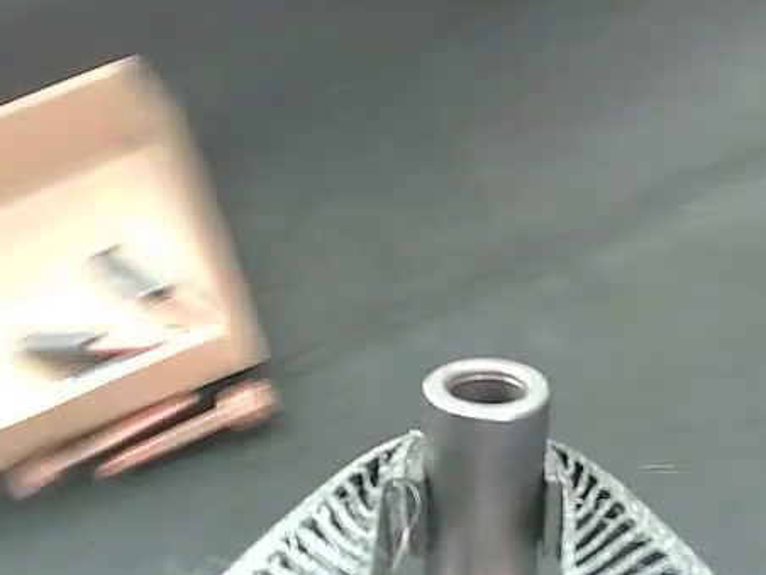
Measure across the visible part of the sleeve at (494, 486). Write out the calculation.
True size ≈ 1.9 cm
Endpoints: (427, 486), (544, 486)
Size in pixels = 544 - 427 = 117 px
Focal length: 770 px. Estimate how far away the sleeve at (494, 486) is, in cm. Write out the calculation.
Depth = focal length * true size / size in pixels = 770 * 1.9 / 117 = 12.5 cm
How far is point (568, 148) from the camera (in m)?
0.36
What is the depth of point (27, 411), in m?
0.32
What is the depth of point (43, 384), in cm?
35.1
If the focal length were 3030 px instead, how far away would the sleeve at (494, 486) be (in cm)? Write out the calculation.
Depth = focal length * true size / size in pixels = 3030 * 1.9 / 117 = 49.2 cm
